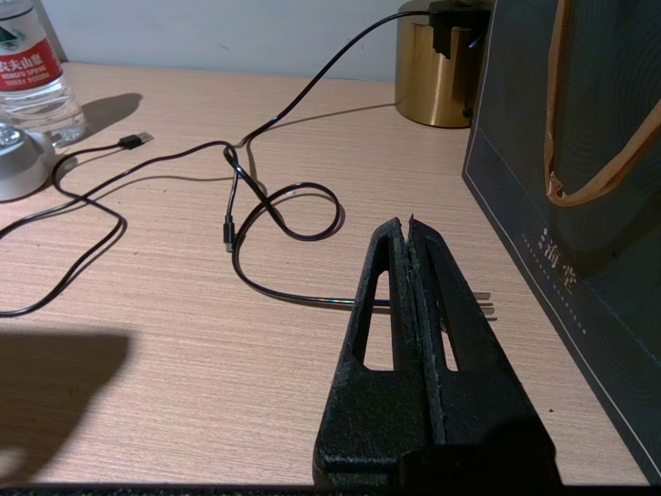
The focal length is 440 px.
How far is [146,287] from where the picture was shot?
1.103 feet

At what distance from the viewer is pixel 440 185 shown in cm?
41.3

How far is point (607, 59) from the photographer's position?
0.656ft

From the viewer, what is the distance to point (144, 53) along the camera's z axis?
642 mm

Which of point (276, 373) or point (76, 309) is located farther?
point (76, 309)

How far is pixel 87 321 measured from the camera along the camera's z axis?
0.316 m

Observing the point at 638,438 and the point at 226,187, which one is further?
the point at 226,187

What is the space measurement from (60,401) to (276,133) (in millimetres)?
326

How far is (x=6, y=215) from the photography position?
1.338ft

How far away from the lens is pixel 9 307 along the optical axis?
0.330 metres

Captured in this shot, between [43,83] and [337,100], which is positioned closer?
[43,83]

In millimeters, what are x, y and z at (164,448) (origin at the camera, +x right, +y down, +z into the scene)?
(-90, 109, 249)

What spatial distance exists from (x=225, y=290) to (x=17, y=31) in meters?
0.312

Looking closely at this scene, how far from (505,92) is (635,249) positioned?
6.11 inches

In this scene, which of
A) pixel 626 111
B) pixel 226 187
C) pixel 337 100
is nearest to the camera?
pixel 626 111

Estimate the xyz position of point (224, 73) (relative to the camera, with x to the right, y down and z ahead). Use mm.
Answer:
(-143, -238, 620)

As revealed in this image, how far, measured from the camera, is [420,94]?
47.8 centimetres

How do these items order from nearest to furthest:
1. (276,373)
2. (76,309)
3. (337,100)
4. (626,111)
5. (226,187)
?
(626,111)
(276,373)
(76,309)
(226,187)
(337,100)

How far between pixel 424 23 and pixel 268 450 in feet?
1.324

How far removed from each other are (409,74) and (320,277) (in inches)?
10.68

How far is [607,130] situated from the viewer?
208 millimetres

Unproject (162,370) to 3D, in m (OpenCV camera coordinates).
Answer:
(-0.104, 0.076, 0.285)

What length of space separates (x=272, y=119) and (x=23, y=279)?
282mm
